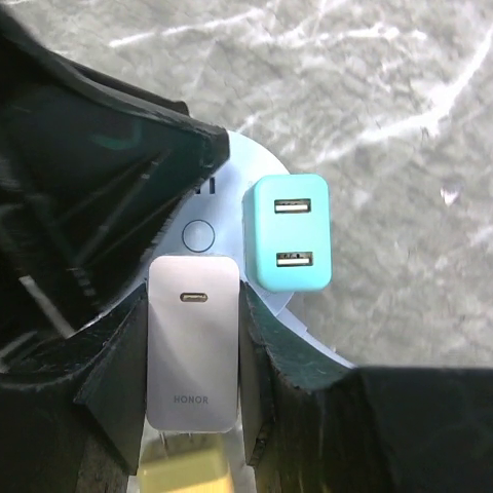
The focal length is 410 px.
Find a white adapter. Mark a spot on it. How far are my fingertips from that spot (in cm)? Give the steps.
Where the fingertips would meet: at (194, 294), depth ≈ 14.9 cm
White adapter: at (193, 290), depth ≈ 12.8 cm
Ahead = object depth - fingertip depth = 12.8 - 14.9 = -2.1 cm
Right of the fingertips ≈ 0.0 cm
Down from the fingertips ≈ -0.4 cm
Straight-line distance = √(ahead² + right² + down²) = √((-2.1)² + 0.0² + (-0.4)²) = 2.1 cm
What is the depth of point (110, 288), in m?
0.121
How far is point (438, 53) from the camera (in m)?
0.213
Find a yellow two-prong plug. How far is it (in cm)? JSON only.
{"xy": [186, 462], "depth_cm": 18.3}
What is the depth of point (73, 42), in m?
0.216
